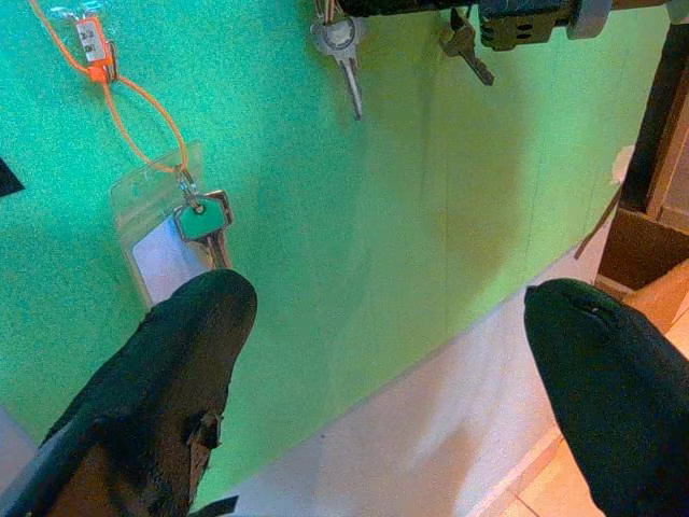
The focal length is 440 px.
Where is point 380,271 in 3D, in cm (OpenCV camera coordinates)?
(2.3, 1.0, 31.5)

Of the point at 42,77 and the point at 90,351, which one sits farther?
the point at 90,351

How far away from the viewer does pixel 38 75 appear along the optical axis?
0.153 meters

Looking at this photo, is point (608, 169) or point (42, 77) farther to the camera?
point (608, 169)

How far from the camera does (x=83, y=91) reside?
16.3 cm

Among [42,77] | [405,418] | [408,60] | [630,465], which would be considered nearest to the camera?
[630,465]

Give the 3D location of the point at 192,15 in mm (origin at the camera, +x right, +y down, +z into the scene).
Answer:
(-63, -98, 177)

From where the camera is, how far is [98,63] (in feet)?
0.483

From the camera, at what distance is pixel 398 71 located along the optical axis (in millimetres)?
250

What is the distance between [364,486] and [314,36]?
415 mm

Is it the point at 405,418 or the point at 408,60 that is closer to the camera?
the point at 408,60

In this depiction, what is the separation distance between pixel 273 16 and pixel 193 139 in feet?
0.218

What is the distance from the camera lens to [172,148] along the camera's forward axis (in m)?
0.192

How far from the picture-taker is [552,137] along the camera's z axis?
0.391m

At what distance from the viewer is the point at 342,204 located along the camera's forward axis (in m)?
0.266

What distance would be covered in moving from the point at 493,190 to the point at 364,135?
6.21 inches

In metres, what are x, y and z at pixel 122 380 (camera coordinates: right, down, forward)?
(-0.032, 0.018, 0.062)

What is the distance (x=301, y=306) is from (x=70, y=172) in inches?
5.90

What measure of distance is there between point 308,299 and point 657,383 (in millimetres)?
229

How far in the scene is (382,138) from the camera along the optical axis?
0.264m

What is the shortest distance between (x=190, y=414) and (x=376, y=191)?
0.738ft

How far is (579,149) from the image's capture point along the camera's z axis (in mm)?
432

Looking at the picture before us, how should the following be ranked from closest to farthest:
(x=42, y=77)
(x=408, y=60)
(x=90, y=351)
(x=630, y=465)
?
(x=630, y=465) → (x=42, y=77) → (x=90, y=351) → (x=408, y=60)
